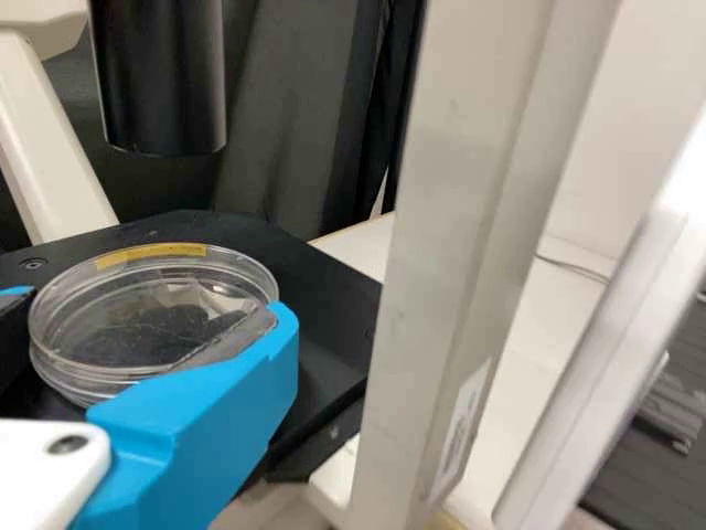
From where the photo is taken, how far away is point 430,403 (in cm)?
12.6

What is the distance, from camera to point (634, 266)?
0.474 feet

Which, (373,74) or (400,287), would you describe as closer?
(400,287)

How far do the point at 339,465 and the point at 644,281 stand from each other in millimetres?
115

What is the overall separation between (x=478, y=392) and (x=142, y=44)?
151 mm

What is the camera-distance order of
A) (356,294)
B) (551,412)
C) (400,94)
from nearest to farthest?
(551,412) < (356,294) < (400,94)

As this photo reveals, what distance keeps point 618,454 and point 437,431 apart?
0.426ft

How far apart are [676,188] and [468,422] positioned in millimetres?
90

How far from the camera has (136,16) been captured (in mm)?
155

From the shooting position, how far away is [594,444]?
15.2 centimetres

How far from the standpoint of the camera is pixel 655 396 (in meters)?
0.249

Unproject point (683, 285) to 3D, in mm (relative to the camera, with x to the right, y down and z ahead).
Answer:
(90, 6, 137)

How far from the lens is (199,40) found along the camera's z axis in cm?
16.6

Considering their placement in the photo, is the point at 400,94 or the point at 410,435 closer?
the point at 410,435

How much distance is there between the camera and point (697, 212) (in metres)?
0.134

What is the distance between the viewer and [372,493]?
0.149 metres

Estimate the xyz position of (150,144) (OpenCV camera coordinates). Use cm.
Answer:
(-7.0, -4.1, 17.3)

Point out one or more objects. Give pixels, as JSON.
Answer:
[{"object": "stage", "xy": [314, 277]}, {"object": "petri dish", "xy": [122, 320]}]
